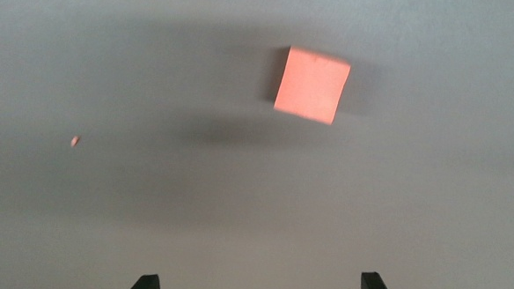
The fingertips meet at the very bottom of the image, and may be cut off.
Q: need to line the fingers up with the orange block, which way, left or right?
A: right
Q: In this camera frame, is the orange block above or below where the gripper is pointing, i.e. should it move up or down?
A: up
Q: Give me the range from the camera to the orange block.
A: 34.1 cm
